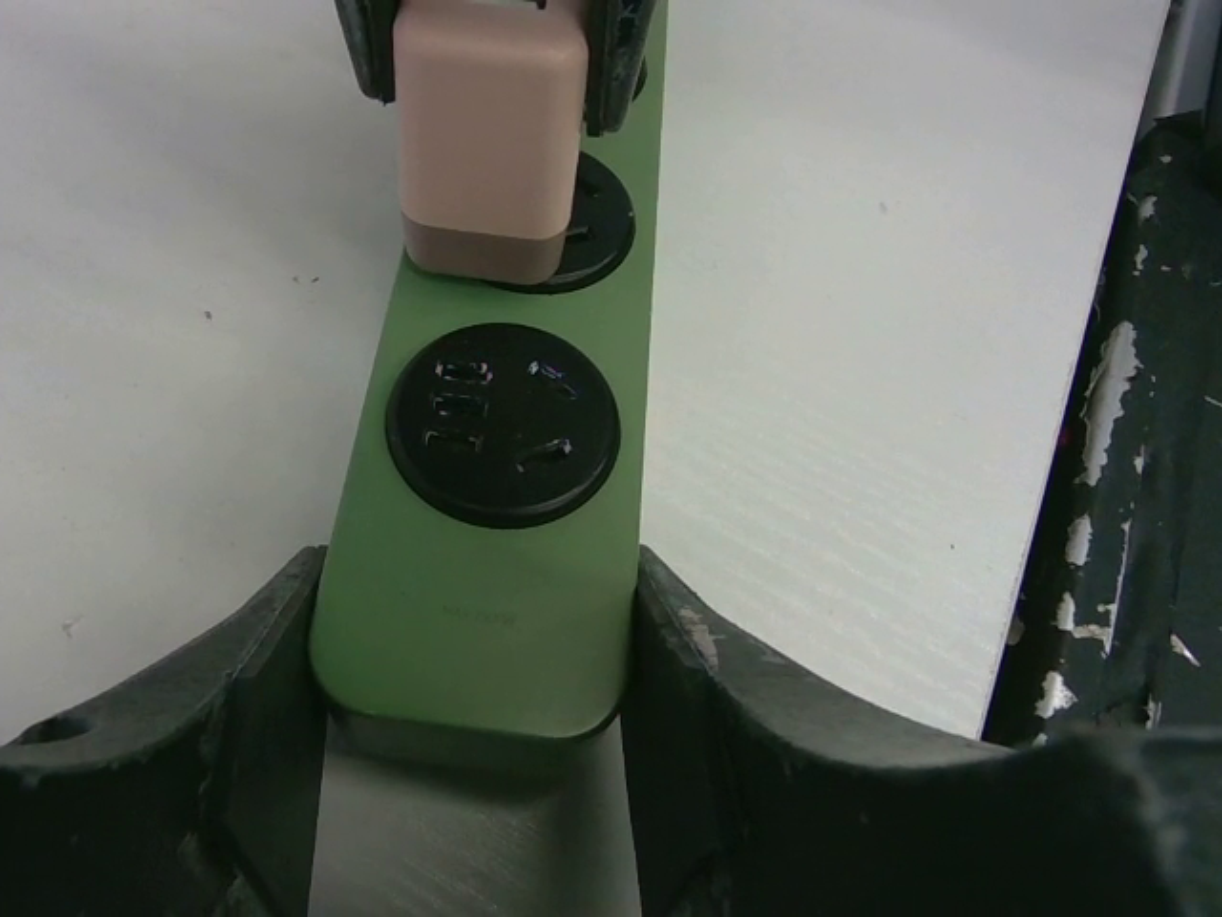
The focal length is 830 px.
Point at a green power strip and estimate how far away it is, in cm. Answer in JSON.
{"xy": [468, 639], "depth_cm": 11.3}
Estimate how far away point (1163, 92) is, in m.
0.228
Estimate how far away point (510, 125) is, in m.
0.109
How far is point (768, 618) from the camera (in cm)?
15.3
